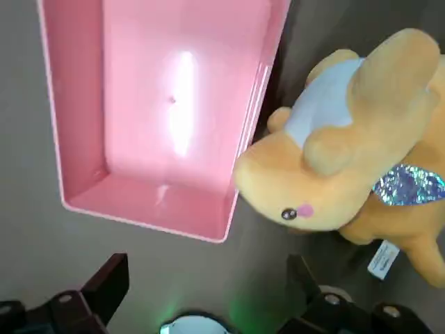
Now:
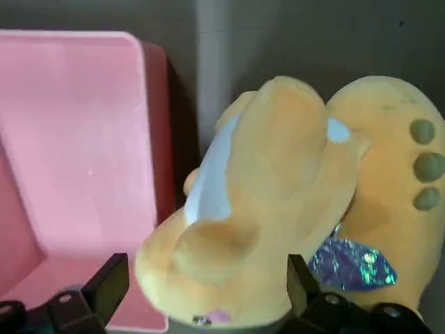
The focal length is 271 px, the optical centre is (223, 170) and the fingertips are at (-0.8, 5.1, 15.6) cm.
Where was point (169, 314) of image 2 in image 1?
[259, 207]
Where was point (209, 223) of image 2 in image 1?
[333, 127]
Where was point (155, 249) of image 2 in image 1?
[260, 155]
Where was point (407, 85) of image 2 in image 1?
out of view
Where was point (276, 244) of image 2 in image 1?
[370, 157]
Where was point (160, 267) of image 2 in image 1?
[265, 167]
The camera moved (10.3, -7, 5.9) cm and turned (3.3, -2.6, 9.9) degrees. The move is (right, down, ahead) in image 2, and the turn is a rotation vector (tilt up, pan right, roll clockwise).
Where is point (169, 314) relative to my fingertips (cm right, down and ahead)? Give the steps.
In image 1: (259, 207)
Lens distortion: small
Corrected for the turn = (259, 207) rotated by (-3.3, 2.6, -9.9) degrees = (279, 215)
Parallax in x = 279 - 169 = 110 px
Pixels from centre = 279 - 223 = 56 px
Depth = (focal length · move right - pixels from centre · move ahead) / parallax = (271 · 10.3 - 56 · 5.9) / 110 = (2791.3 - 330.4) / 110 = 2460.9 / 110 = 22.4 cm
Right of the camera = (x - centre x) · depth / focal length = (169 - 223) · 22.4 / 271 = -4.5 cm
Down from the camera = (y - centre y) · depth / focal length = (314 - 170) · 22.4 / 271 = 11.9 cm
From the fingertips = (right, down, depth) - fingertips = (-4.5, 11.9, 22.4) - (-0.8, 5.1, 15.6) = (-3.7, 6.8, 6.8) cm
If I closed now, would that point be between the fingertips? no
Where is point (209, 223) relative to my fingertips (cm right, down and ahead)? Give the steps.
In image 1: (333, 127)
Lens distortion: small
Corrected for the turn = (333, 127) rotated by (-3.3, 2.6, -9.9) degrees = (339, 123)
Parallax in x = 339 - 209 = 130 px
Pixels from centre = 339 - 223 = 116 px
Depth = (focal length · move right - pixels from centre · move ahead) / parallax = (271 · 10.3 - 116 · 5.9) / 130 = (2791.3 - 684.4) / 130 = 2106.9 / 130 = 16.2 cm
Right of the camera = (x - centre x) · depth / focal length = (209 - 223) · 16.2 / 271 = -0.8 cm
Down from the camera = (y - centre y) · depth / focal length = (223 - 170) · 16.2 / 271 = 3.2 cm
From the fingertips = (right, down, depth) - fingertips = (-0.8, 3.2, 16.2) - (-0.8, 5.1, 15.6) = (0.0, -1.9, 0.6) cm
If I closed now, would that point be between the fingertips? no
